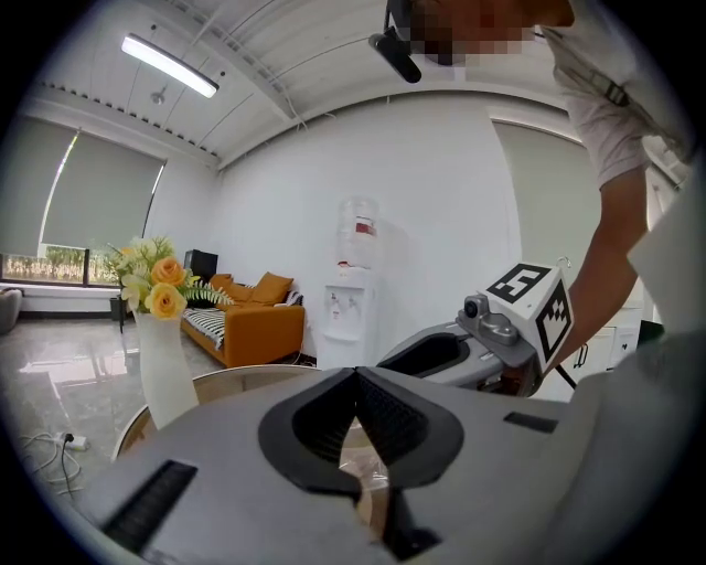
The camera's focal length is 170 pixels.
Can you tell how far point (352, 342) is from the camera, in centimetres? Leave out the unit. 92.7
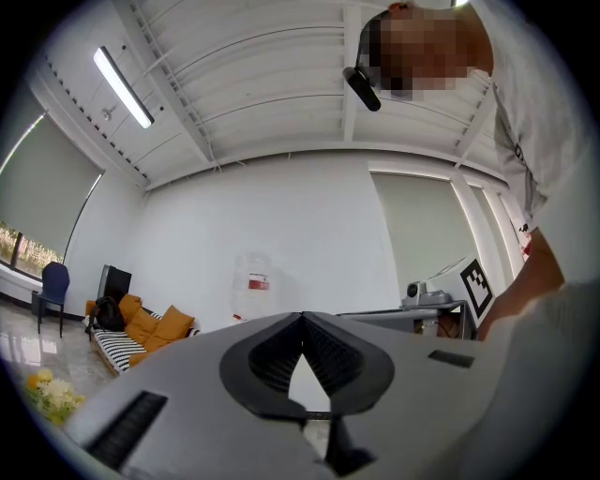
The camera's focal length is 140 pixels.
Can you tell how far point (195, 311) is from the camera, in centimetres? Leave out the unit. 110.2
